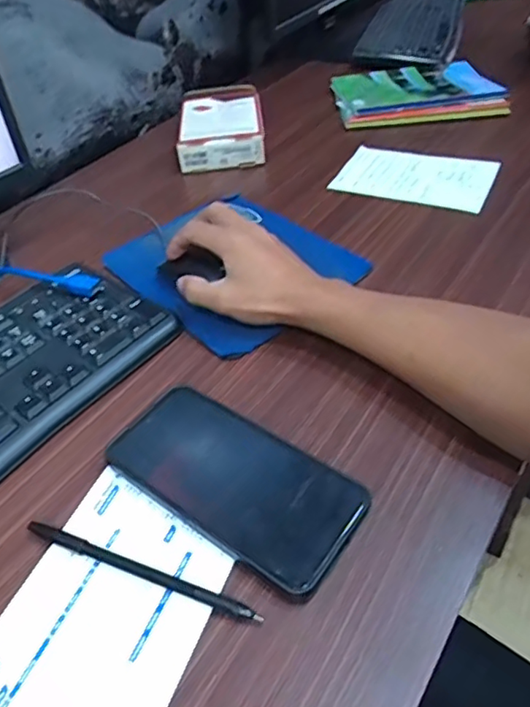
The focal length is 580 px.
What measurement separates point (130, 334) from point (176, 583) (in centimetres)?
20.5

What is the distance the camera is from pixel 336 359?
1.471 ft

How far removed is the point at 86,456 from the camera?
403 millimetres

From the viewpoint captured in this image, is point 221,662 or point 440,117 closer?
point 221,662

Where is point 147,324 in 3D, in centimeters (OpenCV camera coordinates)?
(-9.7, -2.4, 47.3)

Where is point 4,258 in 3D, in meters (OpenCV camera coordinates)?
(-0.268, -0.098, 0.584)

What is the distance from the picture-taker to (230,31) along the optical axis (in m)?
0.924

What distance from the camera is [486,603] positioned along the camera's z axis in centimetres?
108.0

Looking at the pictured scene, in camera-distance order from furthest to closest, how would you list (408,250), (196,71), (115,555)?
(196,71)
(408,250)
(115,555)

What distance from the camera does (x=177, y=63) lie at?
0.855 metres

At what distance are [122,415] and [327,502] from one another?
16.8 cm

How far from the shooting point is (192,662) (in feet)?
0.994

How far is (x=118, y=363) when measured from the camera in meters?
0.451

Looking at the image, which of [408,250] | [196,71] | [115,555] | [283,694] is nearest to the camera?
[283,694]

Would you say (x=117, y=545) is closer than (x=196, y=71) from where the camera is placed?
Yes

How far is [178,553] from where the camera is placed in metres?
0.345

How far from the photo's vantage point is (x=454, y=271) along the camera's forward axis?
623mm

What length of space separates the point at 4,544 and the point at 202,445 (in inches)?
5.25

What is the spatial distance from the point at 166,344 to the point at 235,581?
20.7 cm

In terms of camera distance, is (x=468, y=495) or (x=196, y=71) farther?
(x=196, y=71)

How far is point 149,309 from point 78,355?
0.232ft

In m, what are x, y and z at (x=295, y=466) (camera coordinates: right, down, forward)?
(0.019, 0.071, 0.373)

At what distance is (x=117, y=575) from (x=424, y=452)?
20.5 centimetres
